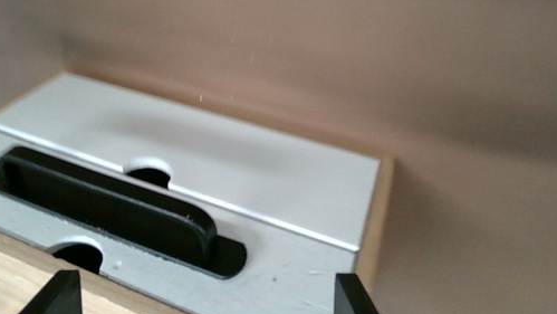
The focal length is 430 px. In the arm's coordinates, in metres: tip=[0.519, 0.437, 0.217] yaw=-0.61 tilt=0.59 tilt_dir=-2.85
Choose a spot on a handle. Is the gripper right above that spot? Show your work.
Handle: at (172, 228)
Going straight down, the gripper lands at: (330, 61)
Offset right in the picture: about -0.057 m
Offset up in the picture: about -0.052 m
Picture right, in the arm's axes = (cos(yaw), sin(yaw)) = (cos(-0.61), sin(-0.61)) = (0.820, -0.573)
Picture up, in the arm's axes = (-sin(yaw), cos(yaw)) = (0.573, 0.820)
Move = offset right * picture right + offset up * picture up = -0.057 * (0.820, -0.573) + (-0.052) * (0.573, 0.820) = (-0.077, -0.010) m
Goal = tip + move = (0.519, 0.437) + (-0.077, -0.010) = (0.442, 0.427) m
Length of the move = sqrt((-0.077)^2 + (-0.010)^2) = 0.078 m
Lined up (within 0.02 m)? 0.078 >= 0.02, so no
